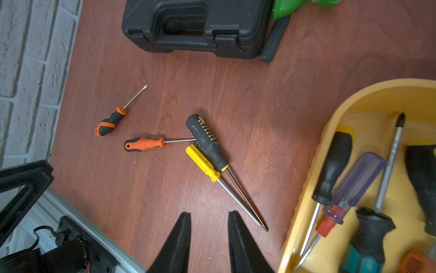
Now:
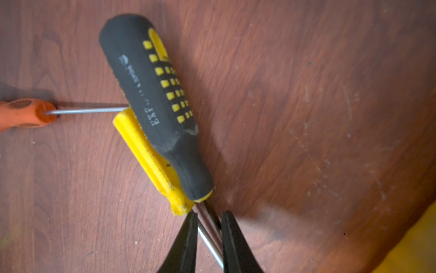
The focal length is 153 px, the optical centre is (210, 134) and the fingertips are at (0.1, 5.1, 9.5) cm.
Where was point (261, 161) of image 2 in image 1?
[245, 158]
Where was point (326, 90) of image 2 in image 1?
[264, 129]
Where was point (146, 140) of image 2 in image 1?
[200, 150]
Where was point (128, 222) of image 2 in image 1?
[188, 192]
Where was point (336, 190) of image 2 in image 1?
[276, 168]
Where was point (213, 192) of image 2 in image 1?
[228, 166]
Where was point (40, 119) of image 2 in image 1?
[162, 144]
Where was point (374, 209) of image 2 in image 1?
[293, 176]
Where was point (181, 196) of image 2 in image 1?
[213, 172]
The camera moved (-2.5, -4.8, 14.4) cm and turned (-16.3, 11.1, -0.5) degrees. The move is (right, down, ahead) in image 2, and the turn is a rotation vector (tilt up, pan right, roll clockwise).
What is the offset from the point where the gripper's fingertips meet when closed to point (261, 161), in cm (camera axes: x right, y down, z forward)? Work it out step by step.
In image 1: (245, 158)
Lens distortion: small
Corrected for the turn = (245, 158) rotated by (16.3, -11.1, 0.5) degrees = (214, 114)
Shift in x = 214 - 261 = -47 px
Pixels from centre = 214 - 210 = 4 px
Depth = (focal length · move right - pixels from centre · move ahead) / shift = (153 · (-2.5) - 4 · 14.4) / (-47) = (-382.5 - 57.6) / (-47) = -440.1 / (-47) = 9.4 cm
Right of the camera = (x - centre x) · depth / focal length = (261 - 210) · 9.4 / 153 = 3.1 cm
Down from the camera = (y - centre y) · depth / focal length = (161 - 134) · 9.4 / 153 = 1.7 cm
Offset = (right, down, depth) - fingertips = (3.1, 1.7, 9.4) - (0.1, 5.1, 9.5) = (3.0, -3.4, -0.1) cm
Is that point where the fingertips would close? no
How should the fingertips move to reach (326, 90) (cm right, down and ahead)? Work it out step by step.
In image 1: (264, 129)
Lens distortion: small
Corrected for the turn = (264, 129) rotated by (16.3, -11.1, 0.5) degrees = (234, 85)
Shift in x = 234 - 326 = -92 px
Pixels from centre = 234 - 210 = 24 px
Depth = (focal length · move right - pixels from centre · move ahead) / shift = (153 · (-2.5) - 24 · 14.4) / (-92) = (-382.5 - 345.6) / (-92) = -728.1 / (-92) = 7.9 cm
Right of the camera ≈ 6.0 cm
Down from the camera ≈ -2.1 cm
Offset = (right, down, depth) - fingertips = (6.0, -2.1, 7.9) - (0.1, 5.1, 9.5) = (5.9, -7.2, -1.6) cm
Is that point where the fingertips would close? no
